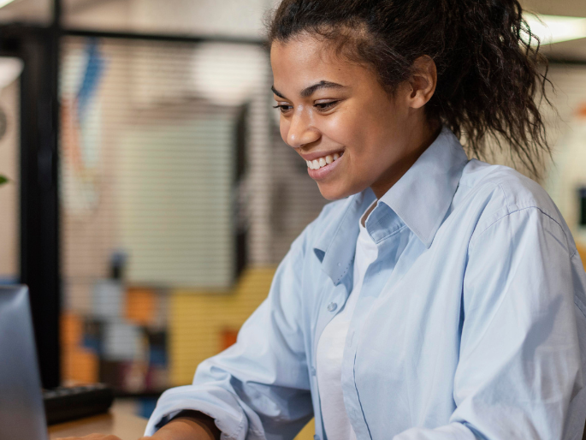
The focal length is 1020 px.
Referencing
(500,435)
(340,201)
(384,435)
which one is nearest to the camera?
(500,435)

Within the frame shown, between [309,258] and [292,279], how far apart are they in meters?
0.04

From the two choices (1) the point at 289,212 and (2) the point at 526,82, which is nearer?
(2) the point at 526,82

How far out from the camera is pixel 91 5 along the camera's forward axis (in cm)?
374

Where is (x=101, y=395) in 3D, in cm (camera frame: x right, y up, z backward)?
(-33, -30, -174)

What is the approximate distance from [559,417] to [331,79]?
522 millimetres

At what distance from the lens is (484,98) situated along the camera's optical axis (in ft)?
4.71

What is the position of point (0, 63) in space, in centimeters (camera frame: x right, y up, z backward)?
(-106, 56, -369)

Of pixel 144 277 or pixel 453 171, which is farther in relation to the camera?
pixel 144 277

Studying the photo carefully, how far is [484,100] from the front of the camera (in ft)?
4.72

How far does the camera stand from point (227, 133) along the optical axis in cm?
394

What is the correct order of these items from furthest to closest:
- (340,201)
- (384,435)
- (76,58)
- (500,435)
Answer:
1. (76,58)
2. (340,201)
3. (384,435)
4. (500,435)

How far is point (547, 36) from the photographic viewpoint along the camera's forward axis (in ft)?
6.00

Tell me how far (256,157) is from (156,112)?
1.38 feet

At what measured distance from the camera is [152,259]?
12.7 feet

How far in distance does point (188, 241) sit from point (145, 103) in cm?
55

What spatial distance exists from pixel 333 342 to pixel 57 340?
257 centimetres

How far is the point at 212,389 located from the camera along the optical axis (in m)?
1.40

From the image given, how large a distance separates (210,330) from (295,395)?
2.45m

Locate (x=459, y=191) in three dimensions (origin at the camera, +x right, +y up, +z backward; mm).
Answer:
(217, 37, -1320)

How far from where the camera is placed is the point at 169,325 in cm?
390

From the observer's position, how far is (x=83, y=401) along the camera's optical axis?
1.70 metres

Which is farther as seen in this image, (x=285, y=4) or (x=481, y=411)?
(x=285, y=4)
